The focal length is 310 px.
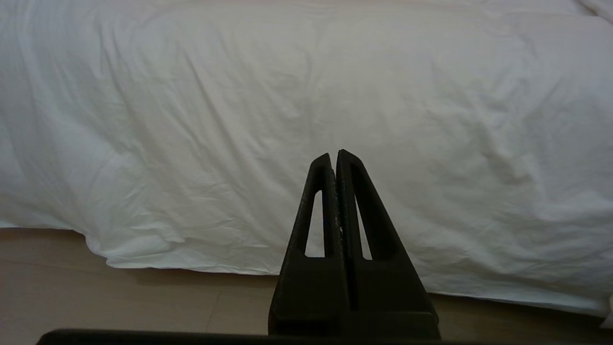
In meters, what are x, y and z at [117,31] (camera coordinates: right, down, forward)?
(-0.306, -0.230, 0.498)

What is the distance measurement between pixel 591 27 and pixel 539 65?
7.21 inches

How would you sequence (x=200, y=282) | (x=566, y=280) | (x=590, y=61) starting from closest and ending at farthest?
(x=590, y=61) < (x=566, y=280) < (x=200, y=282)

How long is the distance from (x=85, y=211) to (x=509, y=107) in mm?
718

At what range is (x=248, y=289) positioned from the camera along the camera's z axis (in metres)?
0.775

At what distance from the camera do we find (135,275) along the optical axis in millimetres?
801

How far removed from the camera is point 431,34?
0.473 m

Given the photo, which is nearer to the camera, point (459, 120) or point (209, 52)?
point (459, 120)

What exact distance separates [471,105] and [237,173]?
0.358m

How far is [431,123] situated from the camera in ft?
1.467

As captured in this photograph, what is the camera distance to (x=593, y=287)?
0.499 metres

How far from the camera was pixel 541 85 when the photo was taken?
1.398ft

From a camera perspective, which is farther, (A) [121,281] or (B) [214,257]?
(A) [121,281]

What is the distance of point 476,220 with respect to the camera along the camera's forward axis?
0.490 metres

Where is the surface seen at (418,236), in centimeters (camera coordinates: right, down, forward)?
(18.0, 10.1, 51.3)

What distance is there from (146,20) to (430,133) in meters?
0.484

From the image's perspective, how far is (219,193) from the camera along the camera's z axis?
0.517 metres
